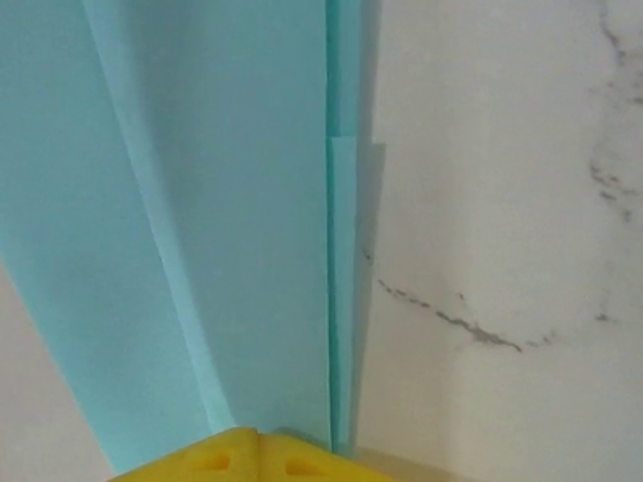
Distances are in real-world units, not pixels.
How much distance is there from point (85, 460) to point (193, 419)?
0.029m

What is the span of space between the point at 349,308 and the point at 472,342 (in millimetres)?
16

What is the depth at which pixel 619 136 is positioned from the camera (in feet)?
0.235

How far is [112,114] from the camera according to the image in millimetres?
104

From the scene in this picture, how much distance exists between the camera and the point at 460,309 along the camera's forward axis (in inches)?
3.19

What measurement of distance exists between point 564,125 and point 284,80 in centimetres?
3.6

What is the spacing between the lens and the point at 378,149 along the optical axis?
84mm

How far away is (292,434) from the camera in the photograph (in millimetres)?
93

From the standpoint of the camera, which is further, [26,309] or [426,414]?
[26,309]

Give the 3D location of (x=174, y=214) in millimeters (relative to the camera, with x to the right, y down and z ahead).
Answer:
(-23, -4, 99)

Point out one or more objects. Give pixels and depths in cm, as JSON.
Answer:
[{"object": "paper plane", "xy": [175, 152], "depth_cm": 9.7}]

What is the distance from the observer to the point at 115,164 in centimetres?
10.5

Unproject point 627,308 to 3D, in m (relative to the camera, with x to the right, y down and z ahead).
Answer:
(0.033, 0.007, 0.073)

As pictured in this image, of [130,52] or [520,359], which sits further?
[130,52]

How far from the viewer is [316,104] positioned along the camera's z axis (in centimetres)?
8.5

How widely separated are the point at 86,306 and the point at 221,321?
3.1 centimetres

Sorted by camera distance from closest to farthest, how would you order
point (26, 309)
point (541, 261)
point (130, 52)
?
1. point (541, 261)
2. point (130, 52)
3. point (26, 309)

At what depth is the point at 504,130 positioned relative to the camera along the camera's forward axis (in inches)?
3.04
